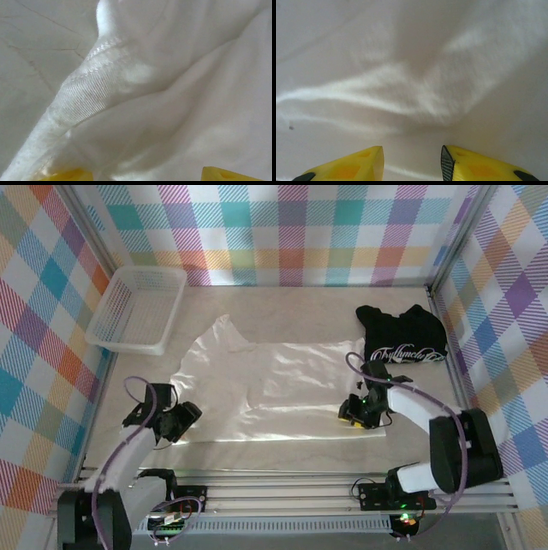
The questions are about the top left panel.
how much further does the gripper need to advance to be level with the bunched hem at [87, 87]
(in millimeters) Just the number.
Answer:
15
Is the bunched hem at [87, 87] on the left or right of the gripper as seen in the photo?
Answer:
left
